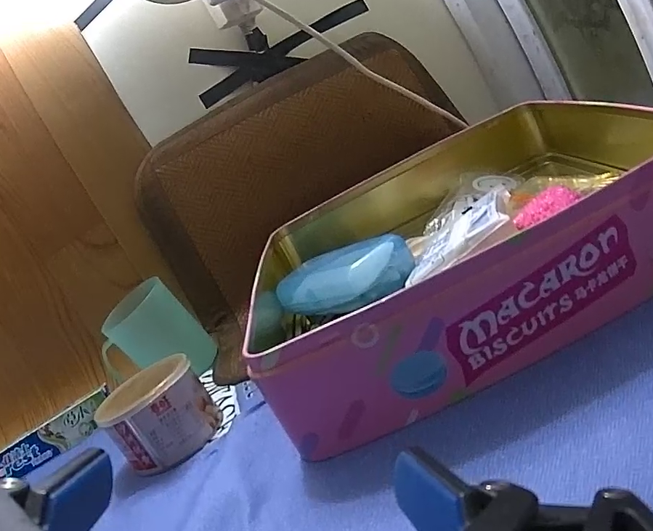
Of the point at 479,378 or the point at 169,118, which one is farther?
the point at 169,118

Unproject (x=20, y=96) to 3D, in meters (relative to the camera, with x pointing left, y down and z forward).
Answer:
(0.343, -0.206, 0.534)

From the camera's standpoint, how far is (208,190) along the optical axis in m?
0.581

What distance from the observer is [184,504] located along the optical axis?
29.7 cm

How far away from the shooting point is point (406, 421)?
0.892 ft

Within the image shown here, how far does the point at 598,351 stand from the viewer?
0.246 m

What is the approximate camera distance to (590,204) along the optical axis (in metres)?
0.239

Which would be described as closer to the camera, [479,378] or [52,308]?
[479,378]

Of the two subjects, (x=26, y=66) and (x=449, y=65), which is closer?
(x=26, y=66)

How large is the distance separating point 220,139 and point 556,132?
1.155ft

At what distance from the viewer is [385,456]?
0.259 meters

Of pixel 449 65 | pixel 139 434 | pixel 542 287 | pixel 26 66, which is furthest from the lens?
pixel 449 65

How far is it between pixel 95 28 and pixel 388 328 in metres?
0.515

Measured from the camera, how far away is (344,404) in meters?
0.268

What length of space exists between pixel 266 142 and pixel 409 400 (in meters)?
0.392

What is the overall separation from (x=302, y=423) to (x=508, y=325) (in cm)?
11.6

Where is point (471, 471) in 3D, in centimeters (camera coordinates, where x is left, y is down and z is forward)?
(-6.6, 8.8, 22.0)

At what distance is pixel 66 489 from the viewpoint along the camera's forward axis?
9.9cm

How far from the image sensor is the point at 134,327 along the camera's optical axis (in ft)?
1.641

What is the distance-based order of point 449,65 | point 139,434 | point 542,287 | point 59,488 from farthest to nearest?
point 449,65
point 139,434
point 542,287
point 59,488

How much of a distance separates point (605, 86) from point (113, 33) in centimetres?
56.6

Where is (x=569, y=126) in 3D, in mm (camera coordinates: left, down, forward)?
(-224, -130, 452)
